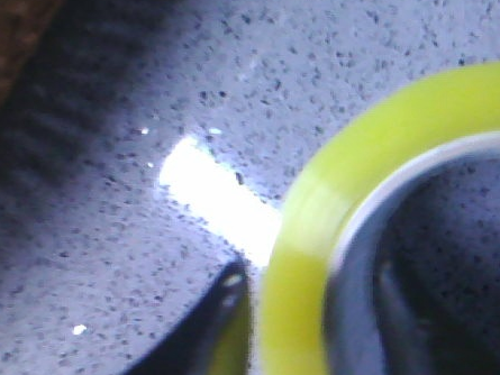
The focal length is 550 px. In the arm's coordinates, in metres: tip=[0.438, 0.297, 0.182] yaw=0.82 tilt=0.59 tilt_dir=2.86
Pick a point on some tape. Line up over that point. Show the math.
Tape: pixel (483, 91)
Where the gripper would land: (322, 295)
Error right in the picture ≈ 0.039 m
Error up in the picture ≈ 0.045 m
Picture right, in the arm's axes = (cos(yaw), sin(yaw)) = (cos(0.82), sin(0.82)) = (0.682, 0.731)
Picture up, in the arm's axes = (-sin(yaw), cos(yaw)) = (-0.731, 0.682)
Move = error right × picture right + error up × picture up = 0.039 × (0.682, 0.731) + 0.045 × (-0.731, 0.682) = (-0.006, 0.059) m
Target = tip + move = (0.438, 0.297) + (-0.006, 0.059) = (0.432, 0.356) m
Distance to move = √((-0.006)² + 0.059²) = 0.059 m
Lined up before the move (within 0.02 m)? 0.059 ≥ 0.02, so no
